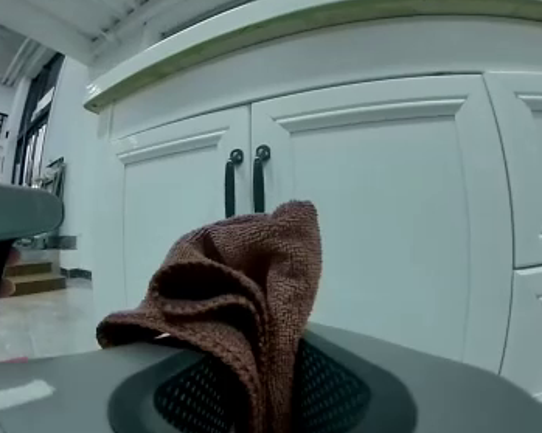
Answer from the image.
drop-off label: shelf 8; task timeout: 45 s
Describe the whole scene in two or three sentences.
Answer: A brown, fuzzy cloth is bunched up in front of a gripper with dark textured pads. Behind it are white cabinets with paneled doors and a pair of black handles, under a counter with a greenish edge. To the left, the room opens onto a pale floor with a white wall and dark-framed windows.
Report the depth value at point (288,404). Use a full sentence.
Answer: The range from the camera to point (288,404) is 8.4cm.
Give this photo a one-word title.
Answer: Kitchen
which one is more distant point (142,273) or the rust-brown cloth seen at (238,298)
Use a full sentence.
Answer: From the camera's viewpoint, the farther of point (142,273) and the rust-brown cloth seen at (238,298) is point (142,273).
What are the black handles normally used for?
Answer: Opening the cabinet doors
How far is point (190,2) from me, looking through this camera? Use a full sentence.
Answer: Measured from the camera, point (190,2) is 170.2cm away.
Quick check: how far is point (306,290) from the rust-brown cloth seen at (238,298)? Use a full sentence.
Answer: The 3D distance between point (306,290) and the rust-brown cloth seen at (238,298) comes to 2.6cm.
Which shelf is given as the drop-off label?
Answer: Shelf 8
